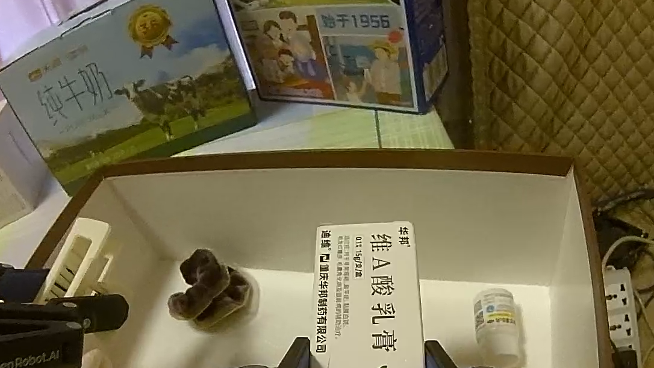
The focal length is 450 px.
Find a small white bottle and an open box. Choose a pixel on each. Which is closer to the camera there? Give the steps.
Small white bottle: pixel (498, 323), depth ≈ 26.4 cm
Open box: pixel (272, 212), depth ≈ 30.4 cm
Compare the depths: 26.4 < 30.4
Closer: small white bottle
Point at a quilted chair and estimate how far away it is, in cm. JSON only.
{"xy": [573, 43], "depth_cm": 50.5}
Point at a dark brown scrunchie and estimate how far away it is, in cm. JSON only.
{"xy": [212, 293], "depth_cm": 31.6}
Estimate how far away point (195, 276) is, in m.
0.324
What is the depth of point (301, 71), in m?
0.489
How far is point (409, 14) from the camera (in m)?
0.385
